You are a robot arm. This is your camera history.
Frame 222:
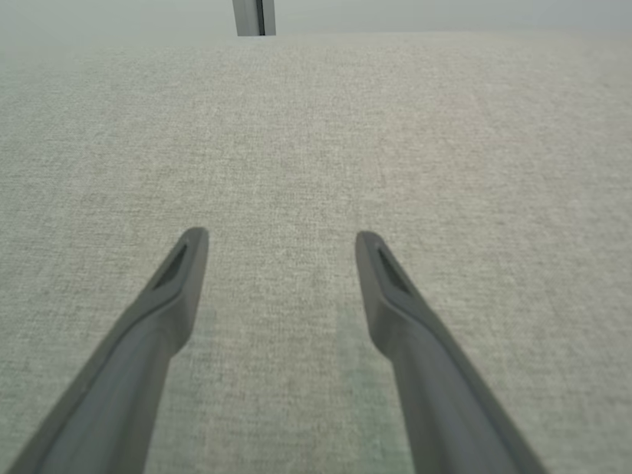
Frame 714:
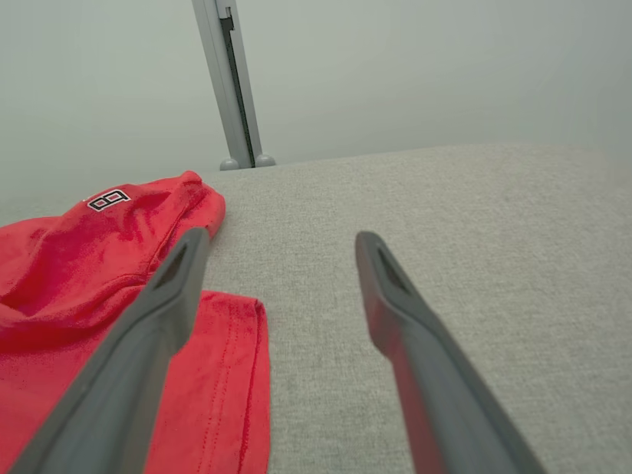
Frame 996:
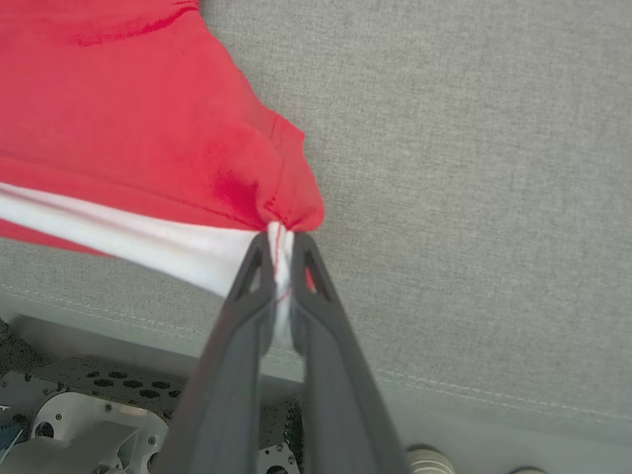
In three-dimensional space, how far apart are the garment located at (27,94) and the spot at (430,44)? Roughly 22.8 cm.
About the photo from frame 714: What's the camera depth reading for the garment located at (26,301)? Roughly 22.5 cm.
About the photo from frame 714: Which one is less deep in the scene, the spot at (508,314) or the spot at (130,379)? The spot at (130,379).
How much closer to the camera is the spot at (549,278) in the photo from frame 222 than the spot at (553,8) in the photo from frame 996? 7.7 cm.
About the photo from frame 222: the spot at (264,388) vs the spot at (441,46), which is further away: The spot at (441,46).
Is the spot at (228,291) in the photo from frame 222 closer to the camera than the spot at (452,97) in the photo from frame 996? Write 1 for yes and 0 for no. 1
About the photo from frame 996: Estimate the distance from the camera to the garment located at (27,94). Roughly 19.1 cm.
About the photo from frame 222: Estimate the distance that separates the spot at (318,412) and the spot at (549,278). Roughly 9.5 cm.
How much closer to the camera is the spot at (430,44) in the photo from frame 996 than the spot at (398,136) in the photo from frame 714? 47.3 cm.
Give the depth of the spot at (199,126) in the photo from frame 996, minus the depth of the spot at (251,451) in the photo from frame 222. 8.8 cm.
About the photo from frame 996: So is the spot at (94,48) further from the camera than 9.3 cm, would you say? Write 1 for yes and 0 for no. 1
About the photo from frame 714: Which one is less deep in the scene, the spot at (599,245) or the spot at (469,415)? The spot at (469,415).
